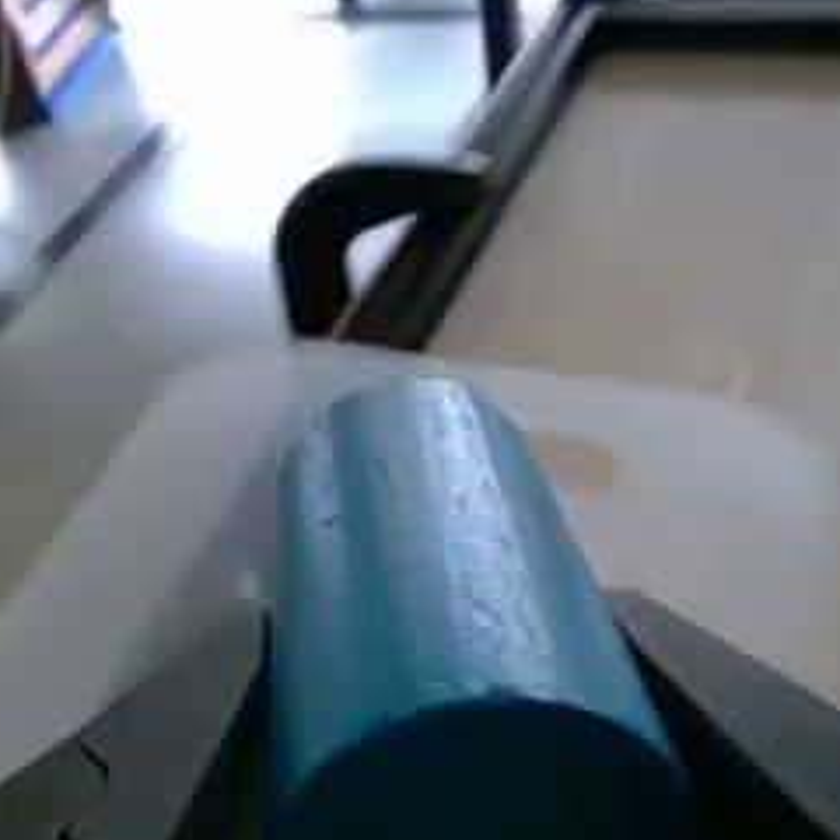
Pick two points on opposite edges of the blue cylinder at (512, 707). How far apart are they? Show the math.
True size ~ 2.6 cm
Endpoints: (274, 707), (649, 707)
Size in the image = 649 - 274 = 375 px
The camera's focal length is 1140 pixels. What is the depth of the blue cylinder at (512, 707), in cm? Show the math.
Depth = focal length * true size / size in the image = 1140 * 2.6 / 375 = 7.9 cm
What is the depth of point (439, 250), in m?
0.398
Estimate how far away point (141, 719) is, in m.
0.076
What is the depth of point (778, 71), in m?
0.457
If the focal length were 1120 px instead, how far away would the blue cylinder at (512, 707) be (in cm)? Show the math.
Depth = focal length * true size / size in the image = 1120 * 2.6 / 375 = 7.8 cm
